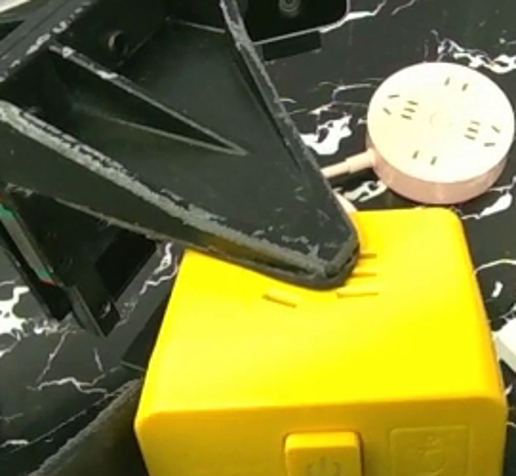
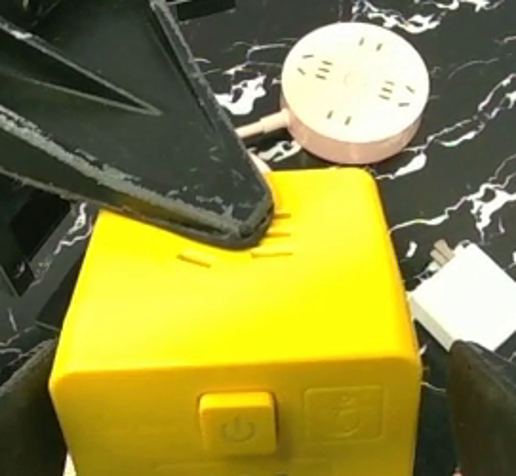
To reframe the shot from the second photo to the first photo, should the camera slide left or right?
left
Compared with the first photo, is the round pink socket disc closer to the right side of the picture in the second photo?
no
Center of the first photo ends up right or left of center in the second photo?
left
